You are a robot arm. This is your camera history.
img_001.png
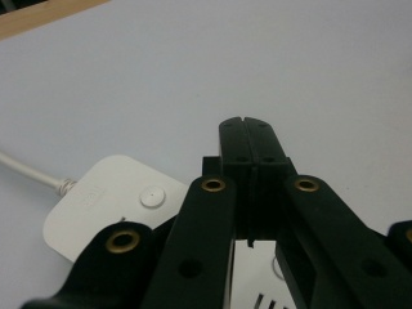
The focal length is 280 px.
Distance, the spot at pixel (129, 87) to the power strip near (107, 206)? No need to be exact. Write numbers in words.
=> one hundred forty-four millimetres
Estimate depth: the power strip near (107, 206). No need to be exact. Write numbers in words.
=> one hundred sixty-two millimetres
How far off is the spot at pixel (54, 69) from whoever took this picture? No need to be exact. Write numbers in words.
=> two hundred eighty-six millimetres
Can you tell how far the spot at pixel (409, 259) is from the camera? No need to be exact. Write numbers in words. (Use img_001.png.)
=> fifty-two millimetres
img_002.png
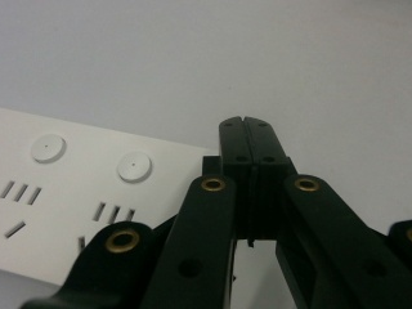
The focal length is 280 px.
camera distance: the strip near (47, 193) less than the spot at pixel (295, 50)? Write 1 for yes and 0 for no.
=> 1
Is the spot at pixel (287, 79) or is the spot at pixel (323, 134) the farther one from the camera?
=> the spot at pixel (287, 79)
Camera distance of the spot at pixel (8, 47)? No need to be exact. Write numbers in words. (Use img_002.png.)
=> two hundred eighteen millimetres
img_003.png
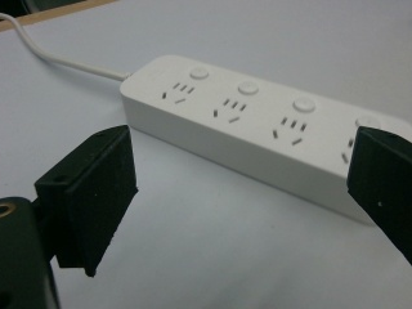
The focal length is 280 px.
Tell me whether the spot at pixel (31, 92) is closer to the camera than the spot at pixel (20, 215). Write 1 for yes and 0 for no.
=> 0
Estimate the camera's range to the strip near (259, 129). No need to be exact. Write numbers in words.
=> one hundred seventy-two millimetres
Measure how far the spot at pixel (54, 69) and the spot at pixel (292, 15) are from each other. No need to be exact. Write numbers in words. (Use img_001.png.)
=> two hundred eighty-nine millimetres
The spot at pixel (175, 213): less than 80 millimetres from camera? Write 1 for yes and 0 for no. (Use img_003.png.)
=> 0
